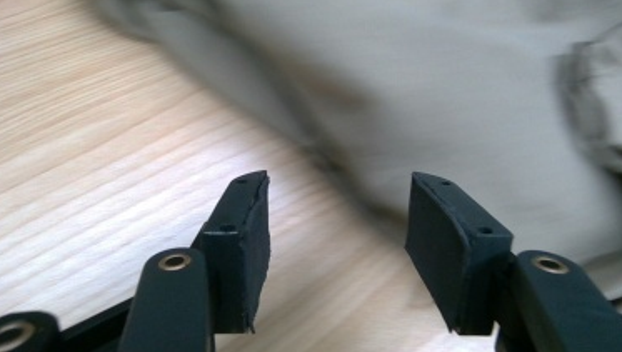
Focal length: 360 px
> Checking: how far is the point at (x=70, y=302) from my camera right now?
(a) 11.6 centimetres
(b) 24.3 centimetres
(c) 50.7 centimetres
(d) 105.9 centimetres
(a) 11.6 centimetres
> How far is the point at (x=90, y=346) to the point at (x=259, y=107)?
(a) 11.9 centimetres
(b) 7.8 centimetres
(a) 11.9 centimetres
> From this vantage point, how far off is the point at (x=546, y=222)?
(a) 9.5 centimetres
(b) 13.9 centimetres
(b) 13.9 centimetres
